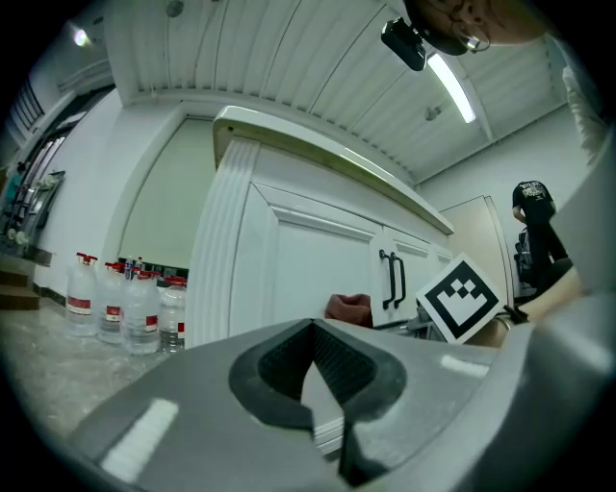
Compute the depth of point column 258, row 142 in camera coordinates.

21.2cm

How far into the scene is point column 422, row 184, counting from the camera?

267.7cm

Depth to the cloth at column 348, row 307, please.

18.3cm

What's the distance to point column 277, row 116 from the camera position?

158.9cm

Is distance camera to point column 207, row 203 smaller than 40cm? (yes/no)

yes

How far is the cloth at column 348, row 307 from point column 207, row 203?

23.1cm

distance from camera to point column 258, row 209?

18.9cm

